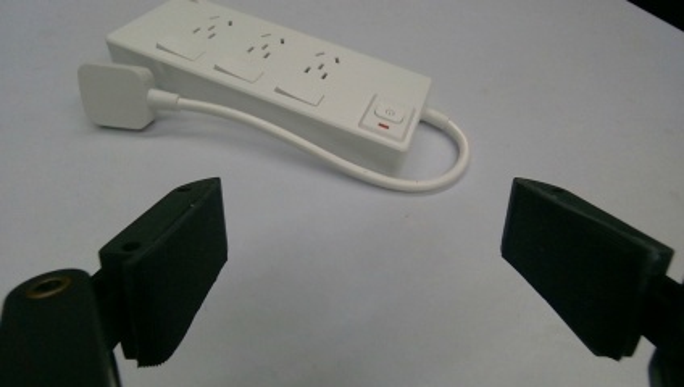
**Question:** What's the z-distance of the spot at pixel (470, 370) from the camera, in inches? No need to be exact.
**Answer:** 6 in

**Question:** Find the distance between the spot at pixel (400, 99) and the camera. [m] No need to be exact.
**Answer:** 0.23 m

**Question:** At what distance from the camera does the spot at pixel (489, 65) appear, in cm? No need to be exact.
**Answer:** 33 cm

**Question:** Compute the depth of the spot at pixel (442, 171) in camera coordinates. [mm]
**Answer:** 233 mm

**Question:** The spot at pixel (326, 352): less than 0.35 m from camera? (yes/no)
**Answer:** yes

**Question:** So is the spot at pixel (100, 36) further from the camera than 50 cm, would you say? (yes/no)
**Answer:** no

